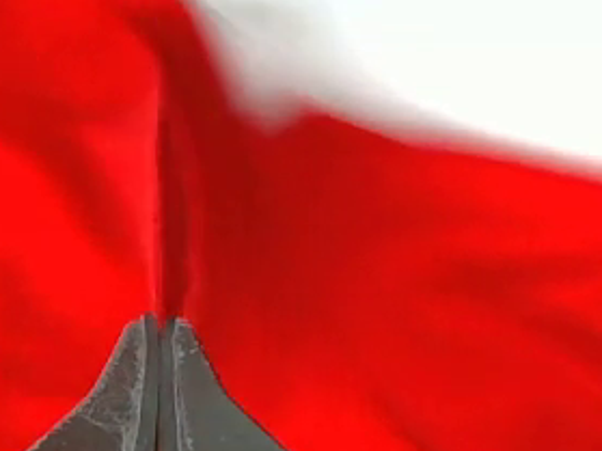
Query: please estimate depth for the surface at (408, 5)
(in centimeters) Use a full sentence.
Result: Along the camera's viewing axis, the surface at (408, 5) is 33.7 cm out.
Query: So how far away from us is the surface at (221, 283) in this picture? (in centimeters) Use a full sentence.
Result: The z-distance from the camera to the surface at (221, 283) is 35.4 cm.
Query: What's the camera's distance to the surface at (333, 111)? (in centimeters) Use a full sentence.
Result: Along the camera's viewing axis, the surface at (333, 111) is 35.2 cm out.
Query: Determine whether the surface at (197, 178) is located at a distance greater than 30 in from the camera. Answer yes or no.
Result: no
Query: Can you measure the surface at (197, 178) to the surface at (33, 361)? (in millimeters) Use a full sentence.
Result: The segment joining the surface at (197, 178) and the surface at (33, 361) has a length of 130 mm.
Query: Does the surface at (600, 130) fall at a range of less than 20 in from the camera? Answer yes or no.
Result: yes
